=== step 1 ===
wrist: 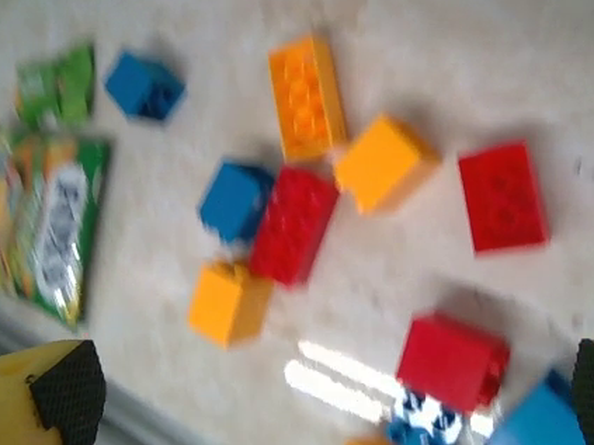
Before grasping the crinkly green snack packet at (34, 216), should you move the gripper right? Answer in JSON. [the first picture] {"answer": false}
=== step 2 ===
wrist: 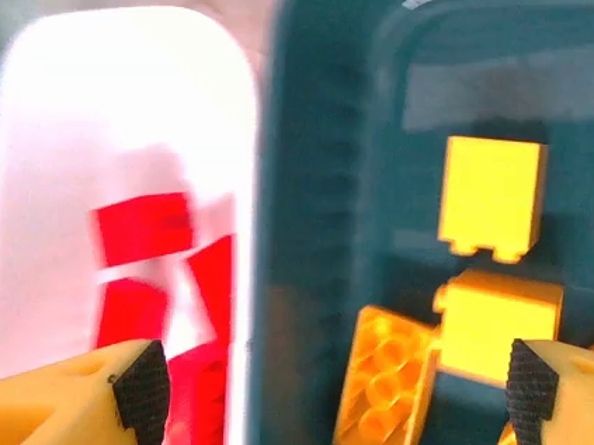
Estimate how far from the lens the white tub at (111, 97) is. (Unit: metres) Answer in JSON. {"answer_m": 0.319}
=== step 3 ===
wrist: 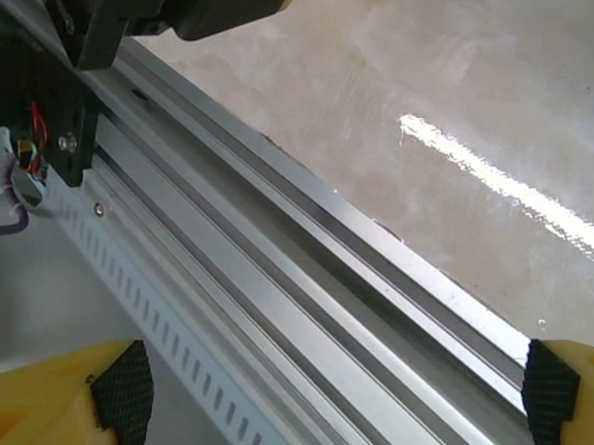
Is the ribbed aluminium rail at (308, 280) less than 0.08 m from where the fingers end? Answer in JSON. {"answer": false}
